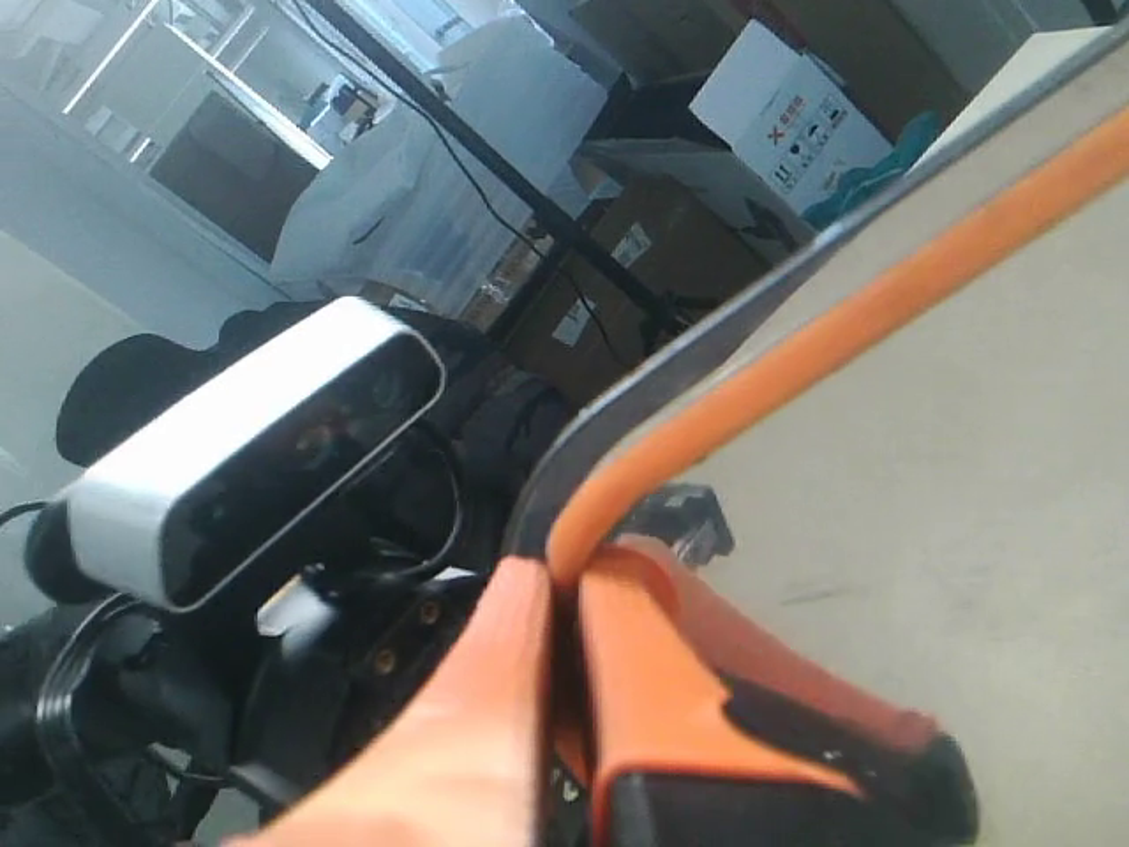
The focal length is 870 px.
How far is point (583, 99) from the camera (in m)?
1.969
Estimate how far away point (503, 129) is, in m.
1.914
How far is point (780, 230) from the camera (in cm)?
172.4
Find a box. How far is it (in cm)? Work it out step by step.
Location: (770, 101)
Edges: (724, 57), (840, 173)
Size in the image = sqrt((840 - 724)^2 + (173 - 57)^2) = 164 px
Actual size ≈ 30.6 cm
Distance = focal length * actual size / size in the image = 870 * 30.6 / 164 = 162.3 cm
